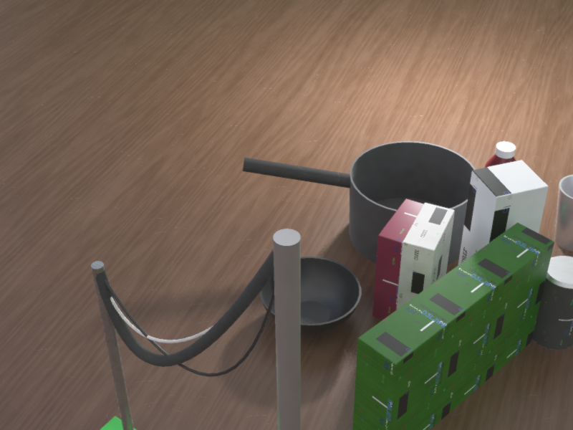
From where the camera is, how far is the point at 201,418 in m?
1.082

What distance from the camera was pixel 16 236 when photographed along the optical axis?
138.6 cm

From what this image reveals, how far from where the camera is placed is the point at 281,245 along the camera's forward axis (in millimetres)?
644

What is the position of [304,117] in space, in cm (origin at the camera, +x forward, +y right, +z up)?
(168.3, 3.6, 19.4)

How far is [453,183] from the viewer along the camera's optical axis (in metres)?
1.392

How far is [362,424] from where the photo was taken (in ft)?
3.331

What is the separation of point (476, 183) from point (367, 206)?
8.02 inches

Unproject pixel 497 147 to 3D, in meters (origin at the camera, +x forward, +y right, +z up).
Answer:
(1.346, 0.337, 0.107)

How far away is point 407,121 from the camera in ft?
5.473

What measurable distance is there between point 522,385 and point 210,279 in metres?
0.482

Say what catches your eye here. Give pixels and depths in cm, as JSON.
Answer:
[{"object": "can", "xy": [556, 307], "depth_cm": 112.2}, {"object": "box", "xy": [451, 335], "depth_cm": 97.9}]

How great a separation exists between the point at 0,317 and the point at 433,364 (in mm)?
644

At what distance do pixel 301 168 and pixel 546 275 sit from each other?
405mm

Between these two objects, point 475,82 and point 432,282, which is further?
point 475,82

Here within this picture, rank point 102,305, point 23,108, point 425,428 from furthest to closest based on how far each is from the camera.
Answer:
point 23,108, point 425,428, point 102,305

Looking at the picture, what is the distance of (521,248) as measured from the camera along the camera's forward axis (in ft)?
3.490

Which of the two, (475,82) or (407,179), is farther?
(475,82)

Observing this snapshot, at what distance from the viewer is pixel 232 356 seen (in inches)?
45.99
